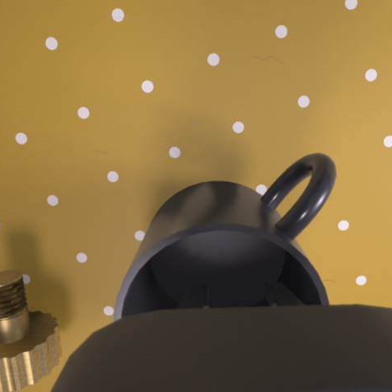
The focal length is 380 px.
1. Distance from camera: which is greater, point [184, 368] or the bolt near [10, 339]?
bolt near [10, 339]
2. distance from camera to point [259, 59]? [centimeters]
20.1
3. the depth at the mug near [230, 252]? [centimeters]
22.3
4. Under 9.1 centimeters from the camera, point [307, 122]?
no
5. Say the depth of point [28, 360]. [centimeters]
20.1
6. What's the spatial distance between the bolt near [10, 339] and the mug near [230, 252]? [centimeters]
12.8
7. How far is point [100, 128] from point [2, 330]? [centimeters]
12.0
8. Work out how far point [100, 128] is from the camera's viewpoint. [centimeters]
21.2
